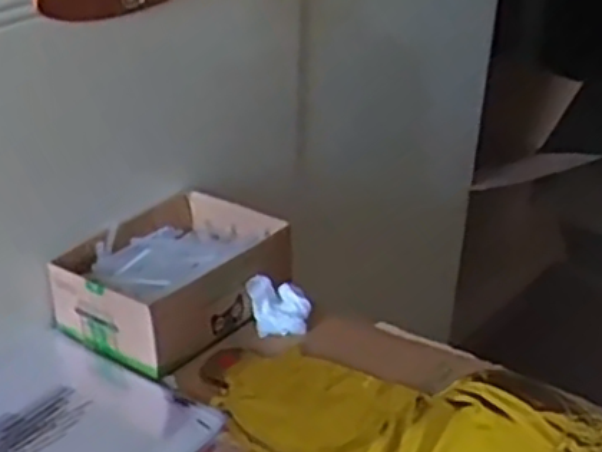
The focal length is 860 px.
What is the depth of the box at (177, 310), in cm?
76.7
